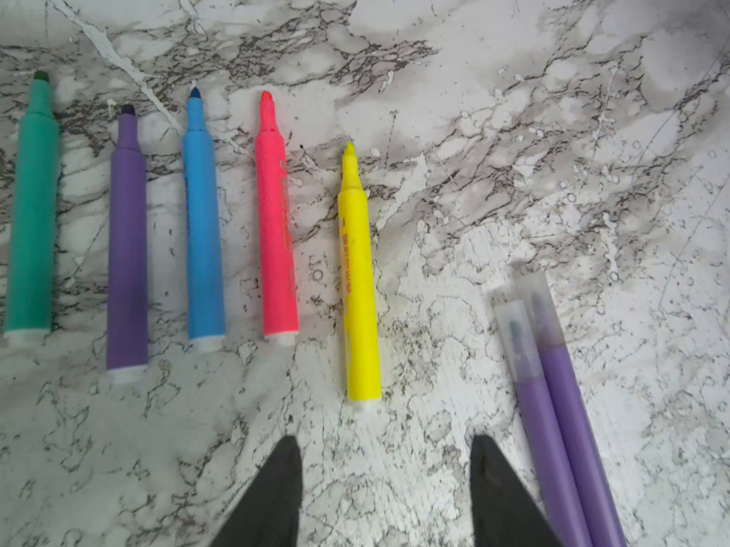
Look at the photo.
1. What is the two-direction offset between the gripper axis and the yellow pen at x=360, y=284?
0.9 centimeters left, 2.7 centimeters down
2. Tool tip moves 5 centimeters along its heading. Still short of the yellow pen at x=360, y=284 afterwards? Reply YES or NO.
YES
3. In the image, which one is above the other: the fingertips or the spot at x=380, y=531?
the fingertips
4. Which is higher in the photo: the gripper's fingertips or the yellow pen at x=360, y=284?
the yellow pen at x=360, y=284
